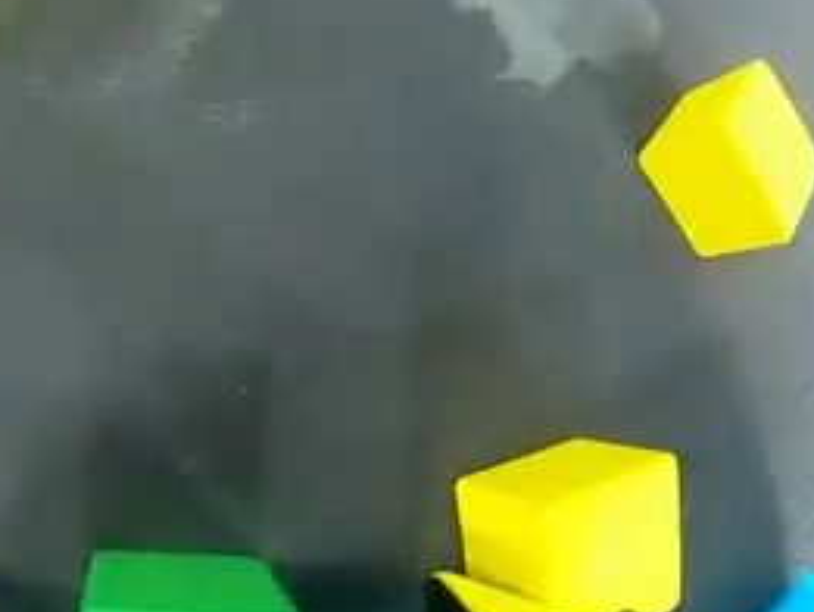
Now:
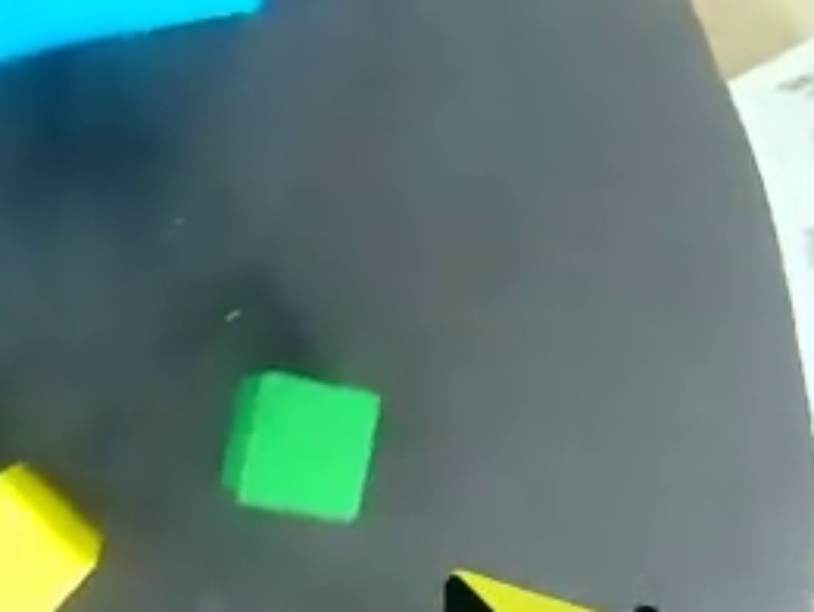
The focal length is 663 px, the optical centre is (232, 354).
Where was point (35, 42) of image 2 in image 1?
out of view
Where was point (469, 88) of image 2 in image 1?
out of view
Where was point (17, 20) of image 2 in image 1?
out of view
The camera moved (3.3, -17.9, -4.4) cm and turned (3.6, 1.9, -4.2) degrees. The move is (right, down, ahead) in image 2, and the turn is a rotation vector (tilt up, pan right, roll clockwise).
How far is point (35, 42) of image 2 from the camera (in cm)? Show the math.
Match in image 1: out of view, so can't triangulate
Estimated depth ≈ 16.3 cm
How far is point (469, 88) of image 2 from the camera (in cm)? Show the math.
Match in image 1: out of view, so can't triangulate
Estimated depth ≈ 19.0 cm
